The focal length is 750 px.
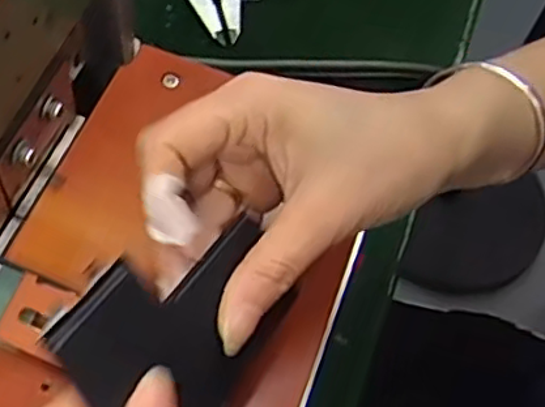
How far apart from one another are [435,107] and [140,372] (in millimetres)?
143

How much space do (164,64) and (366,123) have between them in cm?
14.9

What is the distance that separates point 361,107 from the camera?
270 mm

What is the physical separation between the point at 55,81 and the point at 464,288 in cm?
107.5

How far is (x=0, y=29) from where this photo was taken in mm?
250

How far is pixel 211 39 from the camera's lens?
521 millimetres

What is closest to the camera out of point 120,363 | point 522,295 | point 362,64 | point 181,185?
point 120,363

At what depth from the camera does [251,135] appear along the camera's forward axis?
0.840 ft

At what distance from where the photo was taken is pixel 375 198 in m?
0.264

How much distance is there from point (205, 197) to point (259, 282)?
43 millimetres

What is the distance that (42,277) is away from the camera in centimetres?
30.6

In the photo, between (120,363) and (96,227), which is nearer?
(120,363)

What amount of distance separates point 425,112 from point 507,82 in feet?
0.182

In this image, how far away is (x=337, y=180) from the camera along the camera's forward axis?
0.257 m

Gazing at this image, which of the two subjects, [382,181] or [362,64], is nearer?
[382,181]

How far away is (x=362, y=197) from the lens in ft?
0.859

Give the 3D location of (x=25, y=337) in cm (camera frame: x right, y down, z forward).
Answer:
(-9.8, 5.3, 29.4)

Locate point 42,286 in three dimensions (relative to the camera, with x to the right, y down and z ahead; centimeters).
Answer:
(-9.5, 3.4, 30.4)

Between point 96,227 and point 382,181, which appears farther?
point 96,227

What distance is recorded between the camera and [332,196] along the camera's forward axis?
10.16 inches

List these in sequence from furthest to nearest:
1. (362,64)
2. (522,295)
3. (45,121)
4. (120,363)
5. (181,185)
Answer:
(522,295)
(362,64)
(45,121)
(181,185)
(120,363)

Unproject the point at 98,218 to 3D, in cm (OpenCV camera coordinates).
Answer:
(-7.9, 0.7, 33.6)

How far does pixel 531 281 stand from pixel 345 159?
115.2 centimetres
